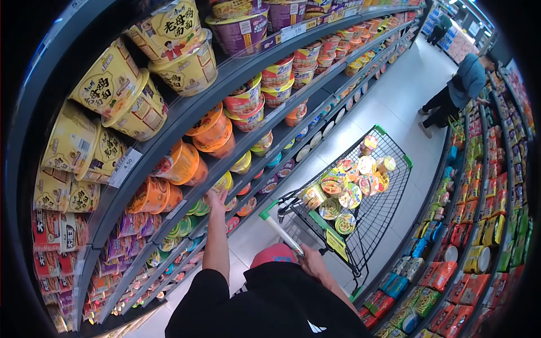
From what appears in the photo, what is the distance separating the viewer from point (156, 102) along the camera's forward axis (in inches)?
9.75

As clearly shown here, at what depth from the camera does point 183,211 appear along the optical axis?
57.7cm

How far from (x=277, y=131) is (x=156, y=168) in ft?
2.004

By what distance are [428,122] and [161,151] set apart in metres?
2.636

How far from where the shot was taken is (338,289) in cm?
44.9

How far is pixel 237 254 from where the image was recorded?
139.6 cm

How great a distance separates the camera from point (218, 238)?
1.647ft

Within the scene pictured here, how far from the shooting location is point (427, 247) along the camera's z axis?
1.032 meters

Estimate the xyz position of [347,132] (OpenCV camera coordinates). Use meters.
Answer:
(0.761, -0.456, 1.622)

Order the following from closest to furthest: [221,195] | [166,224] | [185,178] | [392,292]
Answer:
[185,178]
[166,224]
[221,195]
[392,292]

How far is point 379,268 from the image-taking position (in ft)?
4.288

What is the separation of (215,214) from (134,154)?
358 millimetres

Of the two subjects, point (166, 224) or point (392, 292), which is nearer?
point (166, 224)

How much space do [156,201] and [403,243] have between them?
6.472ft

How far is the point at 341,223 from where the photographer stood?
0.970 meters

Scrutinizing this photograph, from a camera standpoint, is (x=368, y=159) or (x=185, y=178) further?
(x=368, y=159)

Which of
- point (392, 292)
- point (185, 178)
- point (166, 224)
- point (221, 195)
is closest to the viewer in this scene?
point (185, 178)

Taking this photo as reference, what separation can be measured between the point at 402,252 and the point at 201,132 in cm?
182.4

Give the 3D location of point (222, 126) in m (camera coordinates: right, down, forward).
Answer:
(-0.137, -0.135, 0.440)

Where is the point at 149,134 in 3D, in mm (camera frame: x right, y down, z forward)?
(-243, -84, 273)

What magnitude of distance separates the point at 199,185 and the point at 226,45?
43.5cm

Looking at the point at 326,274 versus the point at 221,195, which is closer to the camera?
the point at 326,274

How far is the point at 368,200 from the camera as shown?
41.94 inches
